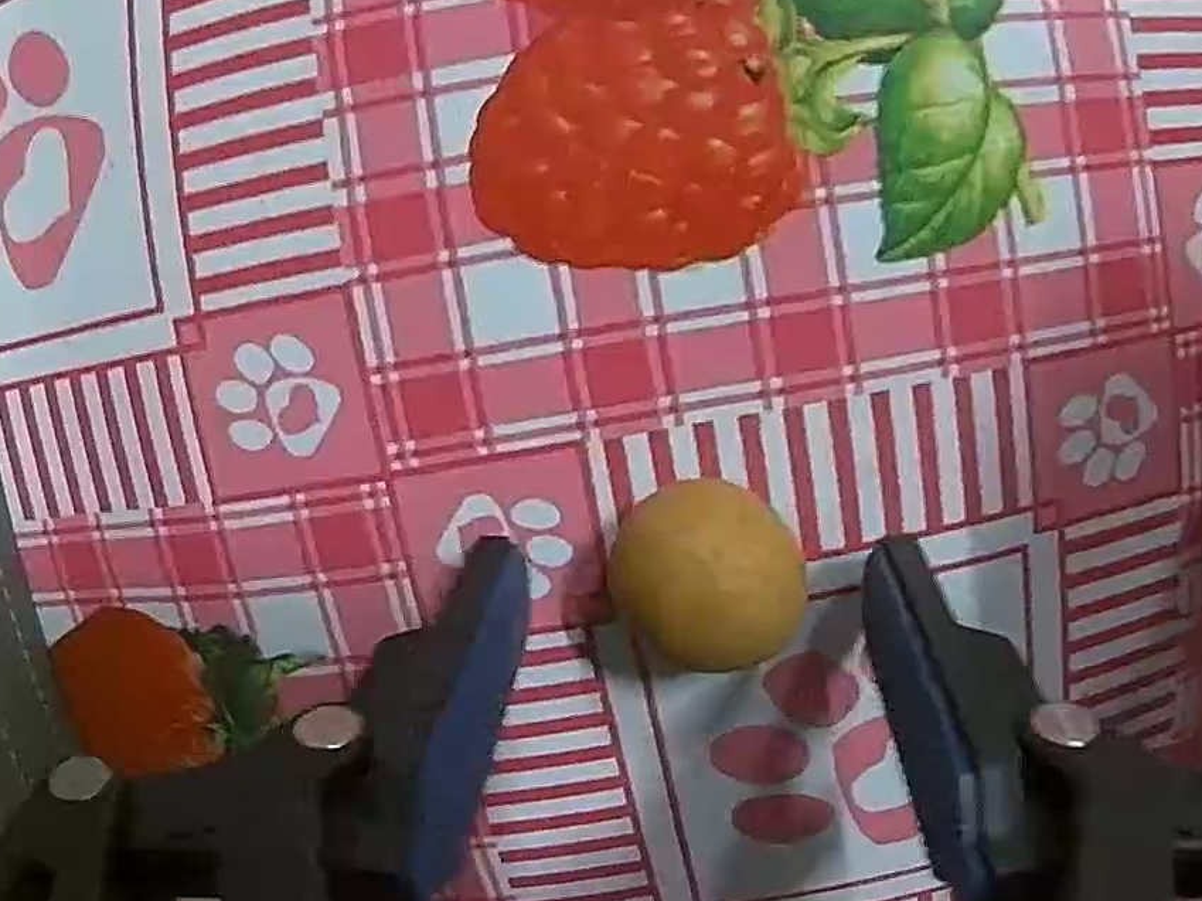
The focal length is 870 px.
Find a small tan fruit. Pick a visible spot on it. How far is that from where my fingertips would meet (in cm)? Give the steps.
Where the fingertips would meet: at (691, 566), depth ≈ 13.1 cm
Small tan fruit: at (710, 578), depth ≈ 10.4 cm
Ahead = object depth − fingertip depth = 10.4 − 13.1 = -2.7 cm
Right of the fingertips ≈ 0.2 cm
Down from the fingertips ≈ -0.5 cm
Total distance = √(ahead² + right² + down²) = √((-2.7)² + 0.2² + (-0.5)²) = 2.8 cm
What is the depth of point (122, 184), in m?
0.113
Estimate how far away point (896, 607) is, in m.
0.101
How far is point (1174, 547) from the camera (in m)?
0.132
